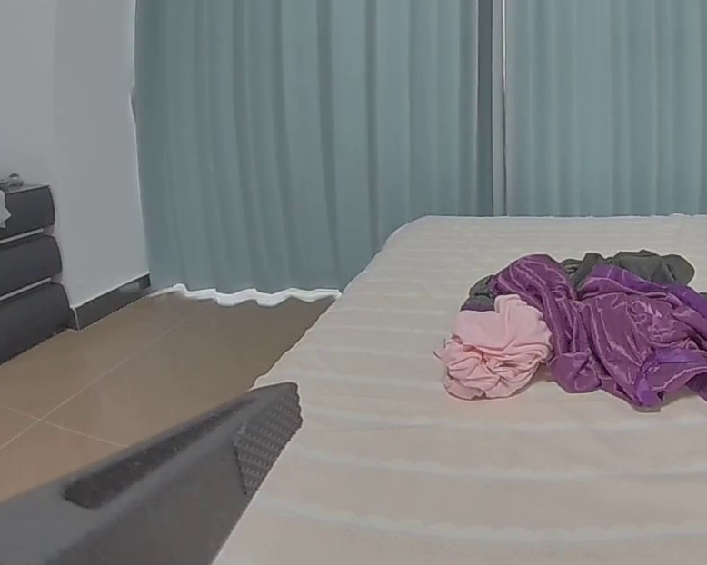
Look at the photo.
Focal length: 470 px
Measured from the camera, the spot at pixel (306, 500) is 0.45 m away.
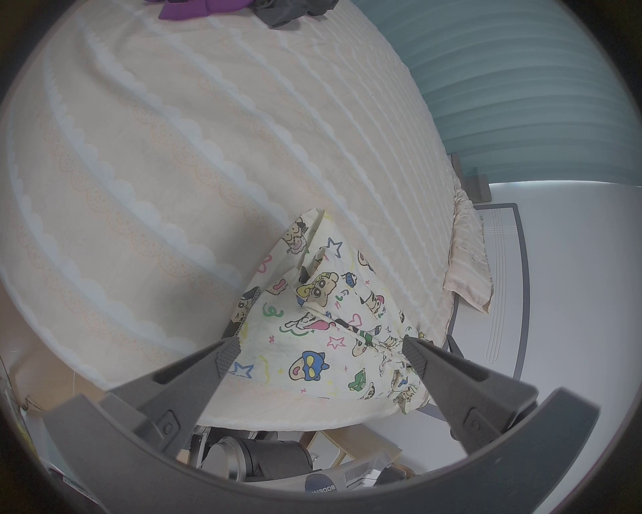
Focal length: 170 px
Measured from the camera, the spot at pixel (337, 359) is 0.21 m away.
